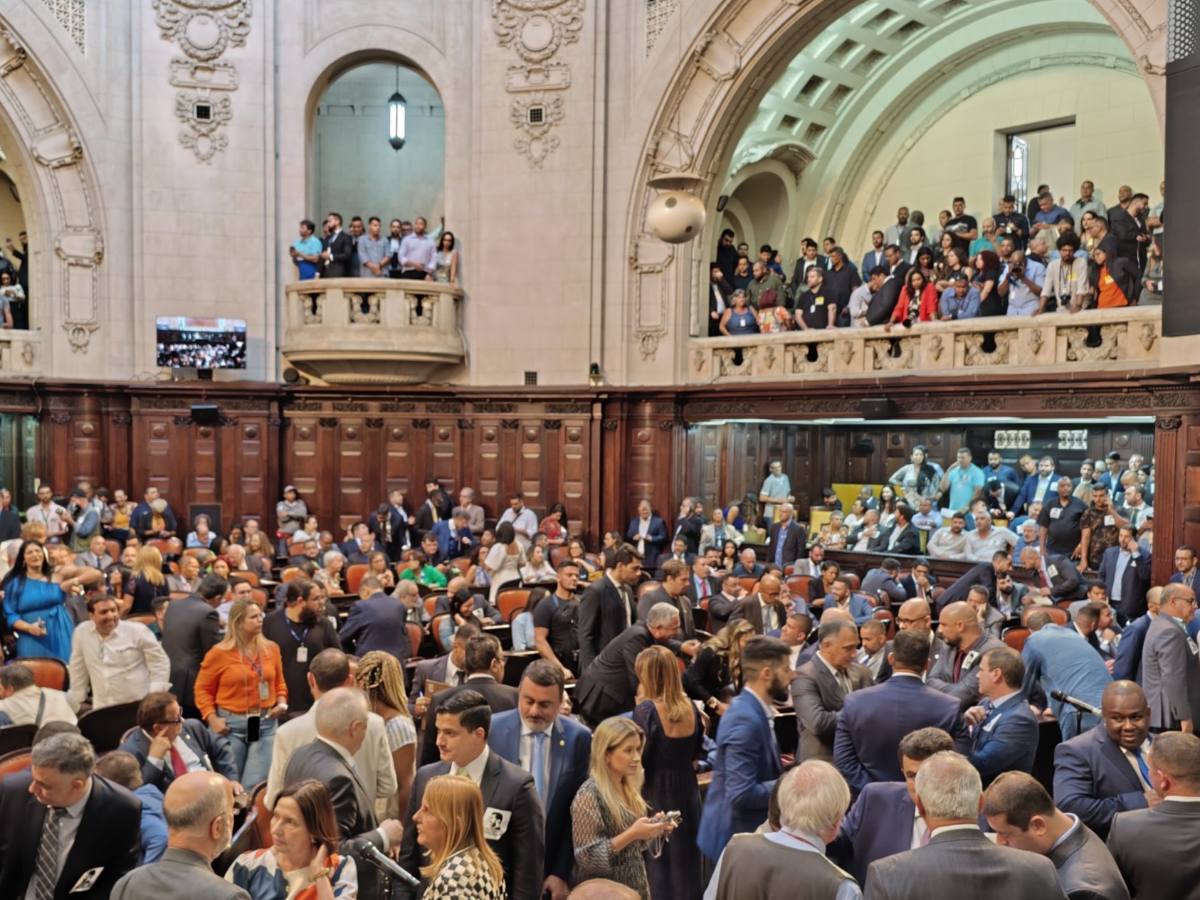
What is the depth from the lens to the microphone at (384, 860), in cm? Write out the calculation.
Edge pixels: (351, 841), (422, 885)
True span across the line of sight: about 25.7 cm
Span in the image = sqrt((422 - 351)^2 + (885 - 841)^2) = 84 px
Focal length: about 1240 px
Depth = focal length * true span / span in the image = 1240 * 25.7 / 84 = 379.4 cm
